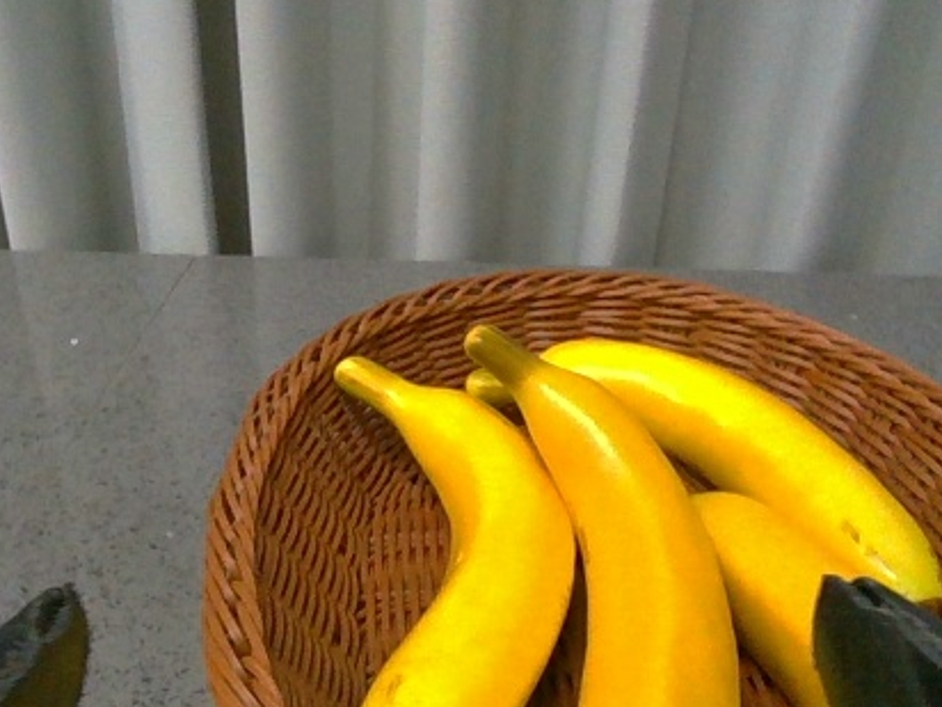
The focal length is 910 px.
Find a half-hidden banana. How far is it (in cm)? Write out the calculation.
Pixel: (705, 412)
Edges: (593, 339), (941, 571)
Size in the image = √((941 − 593)² + (571 − 339)²) = 418 px
Real size ≈ 16.3 cm
Distance = focal length × real size ÷ size in the image = 910 × 16.3 ÷ 418 = 35.5 cm
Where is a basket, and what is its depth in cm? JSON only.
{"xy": [325, 531], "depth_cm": 32.4}
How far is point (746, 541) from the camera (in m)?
0.29
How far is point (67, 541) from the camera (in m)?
0.36
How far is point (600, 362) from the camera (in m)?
0.39
